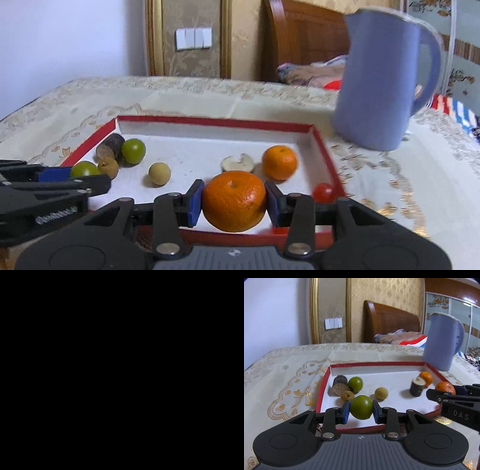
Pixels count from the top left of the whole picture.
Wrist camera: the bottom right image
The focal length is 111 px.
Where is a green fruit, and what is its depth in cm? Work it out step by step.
Position in the image: (361, 407)
Edges: (360, 420), (361, 395)
Size in pixels = sqrt((361 - 360)^2 + (420 - 395)^2) = 25 px
Real size ≈ 3.2 cm
Distance from the camera = focal length * real size / size in pixels = 111 * 3.2 / 25 = 14.2 cm
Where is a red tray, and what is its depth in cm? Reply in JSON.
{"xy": [320, 394], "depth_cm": 19.8}
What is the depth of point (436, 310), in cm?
239.4
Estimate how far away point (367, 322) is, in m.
1.140
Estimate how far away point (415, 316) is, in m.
1.987
